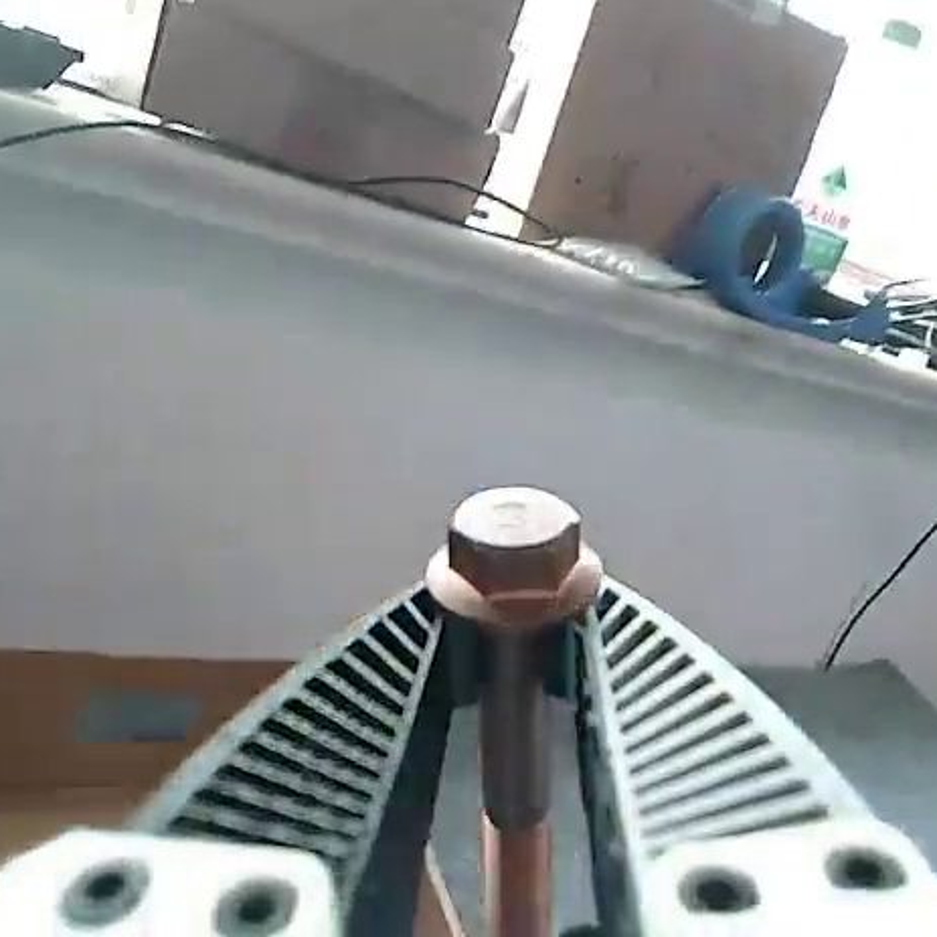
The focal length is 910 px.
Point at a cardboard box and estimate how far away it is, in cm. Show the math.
Location: (225, 77)
Opposite edges: (297, 169), (337, 68)
Apparent size = sqrt((337 - 297)^2 + (169 - 68)^2) = 109 px
Physical size ≈ 5.1 cm
Depth = focal length * physical size / apparent size = 910 * 5.1 / 109 = 42.6 cm
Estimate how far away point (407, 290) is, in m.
0.499
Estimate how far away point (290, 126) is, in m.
0.436
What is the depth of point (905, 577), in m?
0.773
